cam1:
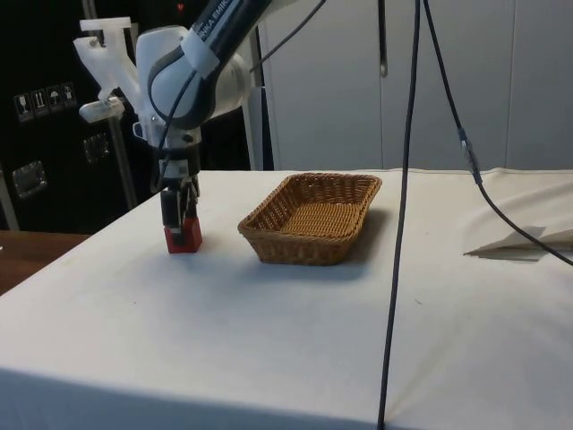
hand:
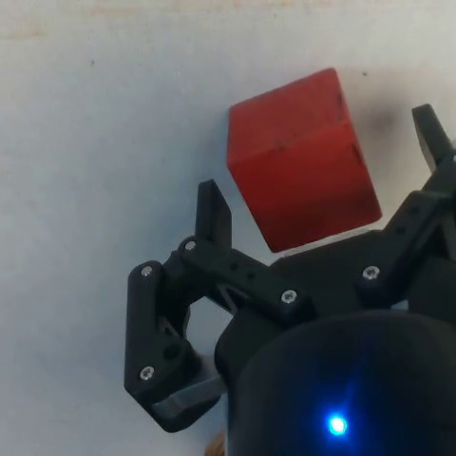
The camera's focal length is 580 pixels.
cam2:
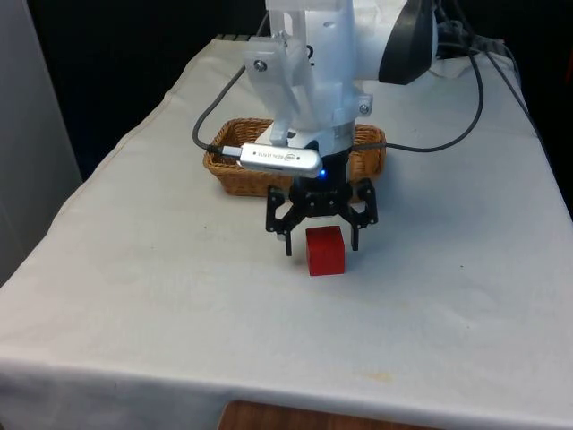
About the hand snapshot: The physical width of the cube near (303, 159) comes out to 4.8 centimeters.
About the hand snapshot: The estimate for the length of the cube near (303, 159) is 6.7 centimeters.
